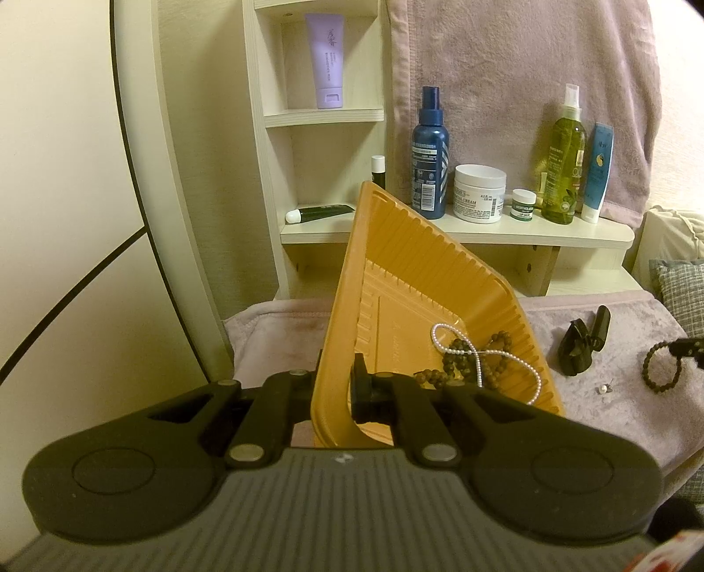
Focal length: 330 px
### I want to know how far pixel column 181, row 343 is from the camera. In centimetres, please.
Approx. 51.3 centimetres.

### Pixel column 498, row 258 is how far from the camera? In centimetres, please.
Approx. 43.8 centimetres.

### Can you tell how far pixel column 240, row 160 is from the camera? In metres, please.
Approx. 0.416 metres.

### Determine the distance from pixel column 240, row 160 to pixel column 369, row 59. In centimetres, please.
Approx. 21.9 centimetres.

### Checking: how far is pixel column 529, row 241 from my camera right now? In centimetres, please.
Approx. 33.4 centimetres.

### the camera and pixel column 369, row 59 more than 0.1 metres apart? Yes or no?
Yes.

